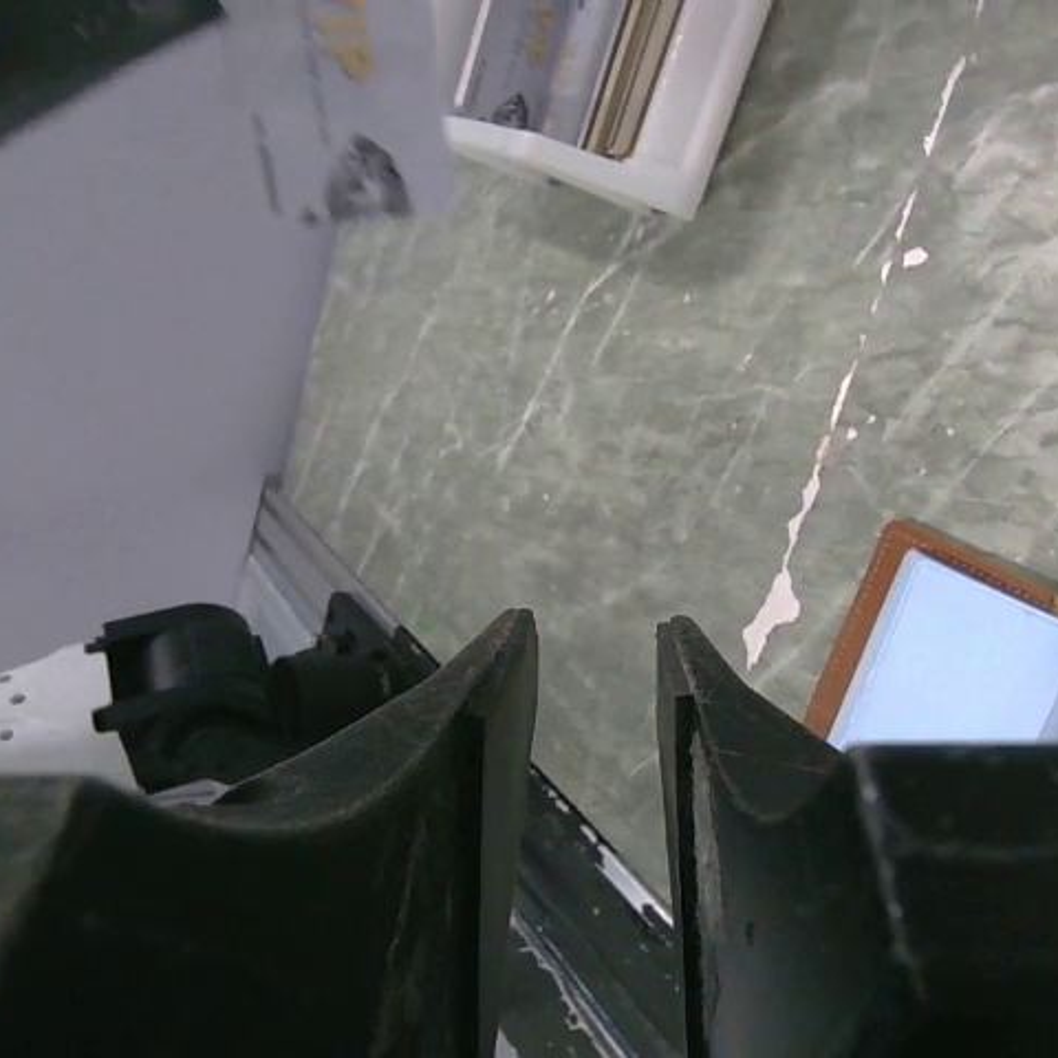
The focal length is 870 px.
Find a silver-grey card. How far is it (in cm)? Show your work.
Position in the image: (508, 78)
Opposite edges: (475, 48), (555, 67)
Span in the image = √((555 - 475)² + (67 - 48)²) = 82 px
Real span ≈ 4.0 cm
Distance from the camera = focal length × real span / span in the image = 870 × 4.0 / 82 = 42.4 cm
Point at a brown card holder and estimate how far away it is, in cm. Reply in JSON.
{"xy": [904, 538], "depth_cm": 26.9}
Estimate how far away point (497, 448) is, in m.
0.461
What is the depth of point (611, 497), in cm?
38.5
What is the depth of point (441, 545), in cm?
49.6
